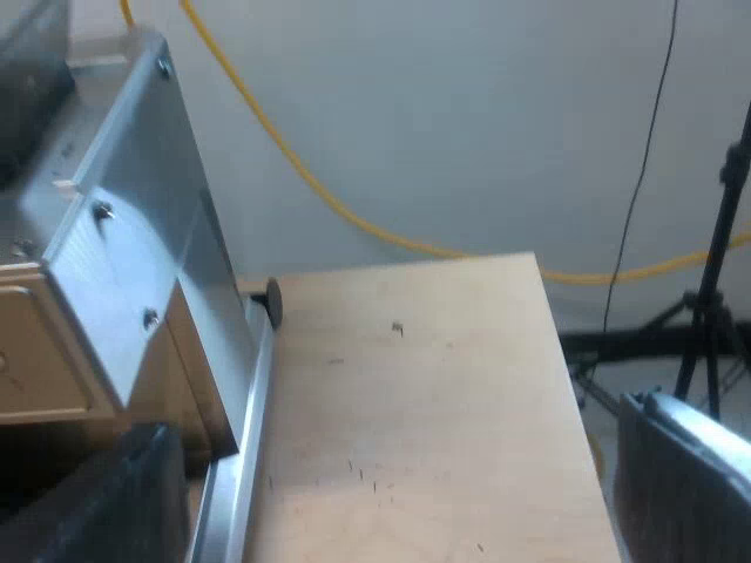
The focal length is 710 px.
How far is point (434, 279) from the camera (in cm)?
77.9
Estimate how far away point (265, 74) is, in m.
1.087
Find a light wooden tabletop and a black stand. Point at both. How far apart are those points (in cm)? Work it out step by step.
Light wooden tabletop: pixel (411, 411), depth ≈ 64.8 cm
Black stand: pixel (716, 293), depth ≈ 116.5 cm
Gap in the image plane ≈ 52.1 cm
Depth gap = 116.5 - 64.8 = 51.7 cm
Straight-line distance = sqrt(gap in the image plane^2 + depth gap^2) = sqrt(52.1^2 + 51.7^2) = 73.4 cm
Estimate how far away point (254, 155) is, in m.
1.178
